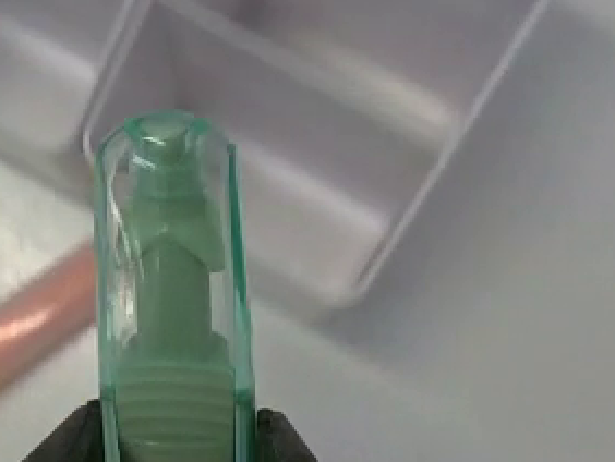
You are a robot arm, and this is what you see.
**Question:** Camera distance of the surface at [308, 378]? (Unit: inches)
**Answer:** 12.2 inches from the camera.

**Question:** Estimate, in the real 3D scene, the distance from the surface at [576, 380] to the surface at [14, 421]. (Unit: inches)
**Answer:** Best guess: 8.1 inches.

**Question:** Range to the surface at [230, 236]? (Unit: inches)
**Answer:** Maybe 5.5 inches.

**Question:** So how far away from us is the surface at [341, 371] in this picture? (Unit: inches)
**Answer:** It's roughly 12.2 inches from the lens.

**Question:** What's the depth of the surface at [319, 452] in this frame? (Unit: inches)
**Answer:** About 12.0 inches from the camera.

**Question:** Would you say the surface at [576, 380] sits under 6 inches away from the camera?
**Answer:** No

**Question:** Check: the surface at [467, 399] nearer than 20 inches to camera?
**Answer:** Yes

